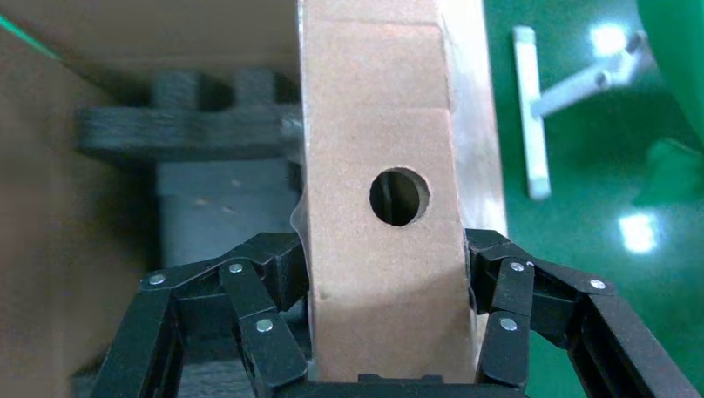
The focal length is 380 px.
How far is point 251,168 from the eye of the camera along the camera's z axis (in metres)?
0.45

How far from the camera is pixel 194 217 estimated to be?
44.6cm

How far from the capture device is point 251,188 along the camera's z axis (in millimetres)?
453

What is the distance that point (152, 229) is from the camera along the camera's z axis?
0.45m

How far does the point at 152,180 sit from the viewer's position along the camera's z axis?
446 millimetres

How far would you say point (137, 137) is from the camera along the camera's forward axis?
0.38m

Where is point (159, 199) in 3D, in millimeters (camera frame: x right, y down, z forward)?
(-223, 0, 443)

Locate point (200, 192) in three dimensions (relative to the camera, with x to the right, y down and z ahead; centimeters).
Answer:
(-17.5, -0.8, 44.4)

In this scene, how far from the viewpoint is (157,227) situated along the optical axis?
448 millimetres

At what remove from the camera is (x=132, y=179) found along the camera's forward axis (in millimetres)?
447

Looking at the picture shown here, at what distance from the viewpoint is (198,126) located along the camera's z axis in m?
0.39
